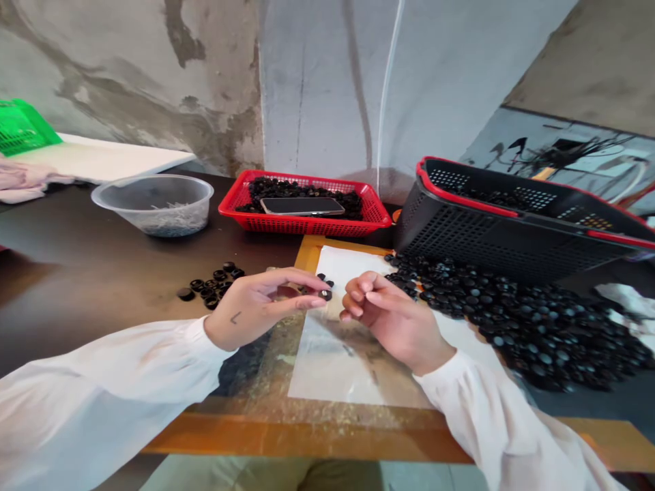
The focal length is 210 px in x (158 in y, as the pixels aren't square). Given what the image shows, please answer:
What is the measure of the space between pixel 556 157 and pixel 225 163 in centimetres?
98.3

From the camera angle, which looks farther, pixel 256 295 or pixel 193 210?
pixel 193 210

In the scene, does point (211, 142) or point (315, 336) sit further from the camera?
point (211, 142)

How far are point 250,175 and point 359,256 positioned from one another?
343mm

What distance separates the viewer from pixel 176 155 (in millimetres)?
637

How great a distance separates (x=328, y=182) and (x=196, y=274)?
1.285ft

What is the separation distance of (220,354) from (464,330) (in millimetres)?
312

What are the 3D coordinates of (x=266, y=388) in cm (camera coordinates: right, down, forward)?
(-6.1, 19.2, 22.1)

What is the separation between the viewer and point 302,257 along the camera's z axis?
384mm

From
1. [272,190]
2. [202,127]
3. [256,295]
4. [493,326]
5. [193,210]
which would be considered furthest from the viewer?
[202,127]

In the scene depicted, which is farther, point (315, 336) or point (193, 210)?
point (193, 210)

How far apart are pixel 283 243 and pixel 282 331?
9.00 inches

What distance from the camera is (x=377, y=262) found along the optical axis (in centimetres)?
39.8

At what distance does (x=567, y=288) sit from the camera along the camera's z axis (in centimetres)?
40.3

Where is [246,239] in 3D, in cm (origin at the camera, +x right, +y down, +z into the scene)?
(-15.7, -1.6, 43.0)

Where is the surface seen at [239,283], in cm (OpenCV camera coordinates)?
(-8.2, 4.7, 20.7)

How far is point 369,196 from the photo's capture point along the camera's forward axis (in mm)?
503

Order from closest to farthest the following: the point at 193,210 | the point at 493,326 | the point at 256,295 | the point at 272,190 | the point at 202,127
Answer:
the point at 256,295 < the point at 493,326 < the point at 193,210 < the point at 272,190 < the point at 202,127

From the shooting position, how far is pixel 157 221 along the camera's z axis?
13.60 inches

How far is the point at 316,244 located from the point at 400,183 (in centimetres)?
34.4

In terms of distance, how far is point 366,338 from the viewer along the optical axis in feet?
0.898

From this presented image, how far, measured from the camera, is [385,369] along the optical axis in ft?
0.818

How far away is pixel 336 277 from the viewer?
1.138 feet
